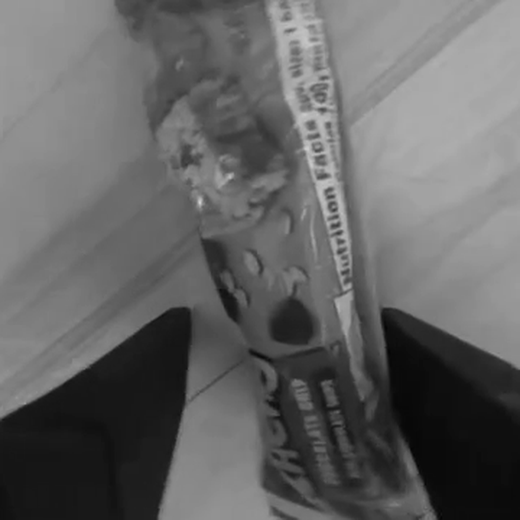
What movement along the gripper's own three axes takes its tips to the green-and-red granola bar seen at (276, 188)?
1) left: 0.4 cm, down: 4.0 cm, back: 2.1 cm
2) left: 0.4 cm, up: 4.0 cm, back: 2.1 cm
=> 2
